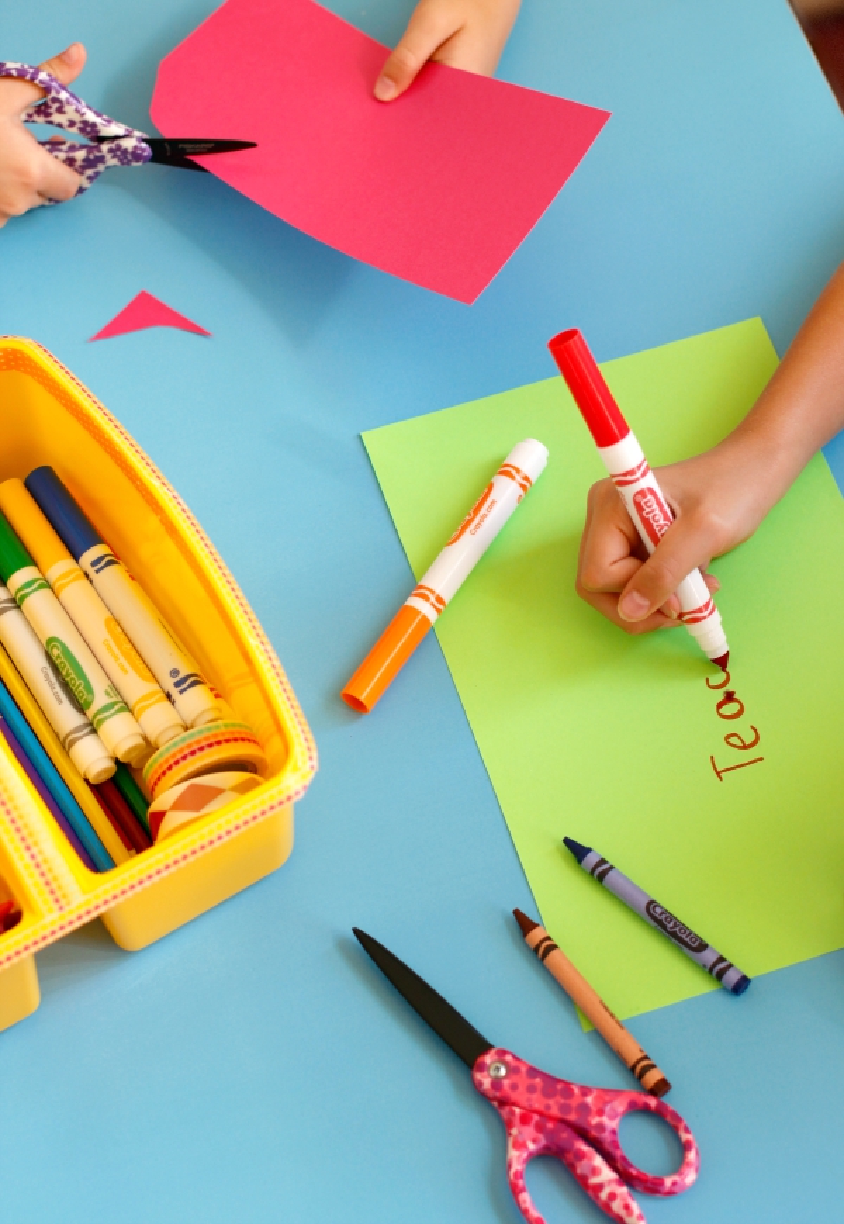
will need to grip the orange crayon at [592, 1006], how wide is it
(in m)
=> 0.009
Estimate the orange marker at [445, 573]'s real width, not how big it looks in the image. (in m)
=> 0.014
what depth is the small pink paper scrap at
(in m)
=> 0.749
Grasp planning: width of the red marker at [636, 483], in m?
=> 0.014
What's your best estimate of how long the washi tape roll at [204, 756] is, in m?
=> 0.043
